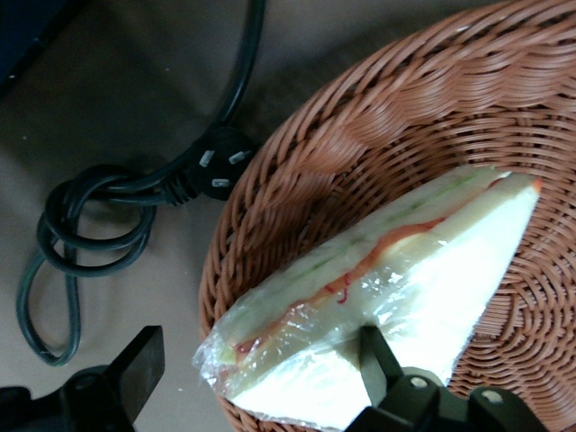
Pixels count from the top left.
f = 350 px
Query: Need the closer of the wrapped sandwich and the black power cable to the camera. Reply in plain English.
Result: In the depth comparison of the wrapped sandwich and the black power cable, the closer one is the wrapped sandwich.
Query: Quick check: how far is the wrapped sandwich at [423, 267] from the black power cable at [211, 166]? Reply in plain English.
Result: Straight-line distance, the wrapped sandwich at [423, 267] to the black power cable at [211, 166]: 10.6 cm.
